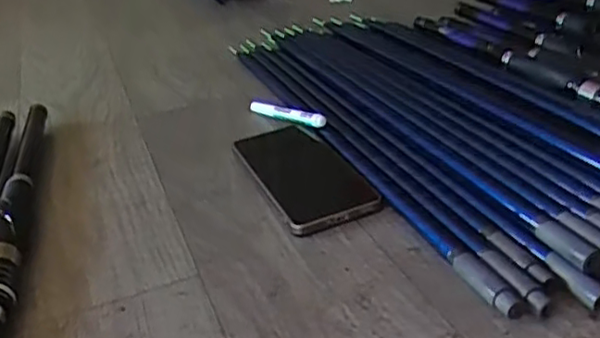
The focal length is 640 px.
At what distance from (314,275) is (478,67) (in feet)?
1.22

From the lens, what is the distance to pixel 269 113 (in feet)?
2.18

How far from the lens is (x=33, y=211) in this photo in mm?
525

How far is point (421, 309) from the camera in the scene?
0.39 meters

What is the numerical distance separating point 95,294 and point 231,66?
434 millimetres

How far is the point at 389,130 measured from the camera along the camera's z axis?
0.58 metres

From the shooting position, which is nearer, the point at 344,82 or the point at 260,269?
the point at 260,269

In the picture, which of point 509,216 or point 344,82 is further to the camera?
point 344,82

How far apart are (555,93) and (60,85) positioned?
1.921ft

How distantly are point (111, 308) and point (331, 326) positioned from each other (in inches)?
5.87

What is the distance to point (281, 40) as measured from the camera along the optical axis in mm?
840

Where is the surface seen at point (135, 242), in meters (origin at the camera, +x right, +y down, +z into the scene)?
(-0.126, 0.056, 0.487)

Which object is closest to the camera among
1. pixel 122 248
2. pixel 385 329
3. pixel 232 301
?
pixel 385 329

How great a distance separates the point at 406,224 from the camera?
0.46 metres

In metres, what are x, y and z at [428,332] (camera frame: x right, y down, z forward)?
(0.075, 0.096, 0.371)

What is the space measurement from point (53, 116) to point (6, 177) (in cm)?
18.6

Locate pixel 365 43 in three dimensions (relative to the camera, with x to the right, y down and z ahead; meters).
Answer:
(0.084, -0.161, 0.816)

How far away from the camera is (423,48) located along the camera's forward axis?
77.1 centimetres

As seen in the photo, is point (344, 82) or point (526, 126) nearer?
point (526, 126)

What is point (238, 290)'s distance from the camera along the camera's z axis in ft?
1.40

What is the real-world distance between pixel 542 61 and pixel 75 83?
1.841ft

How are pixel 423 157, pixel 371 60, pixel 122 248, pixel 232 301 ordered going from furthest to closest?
pixel 371 60 → pixel 423 157 → pixel 122 248 → pixel 232 301

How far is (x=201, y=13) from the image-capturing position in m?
1.04
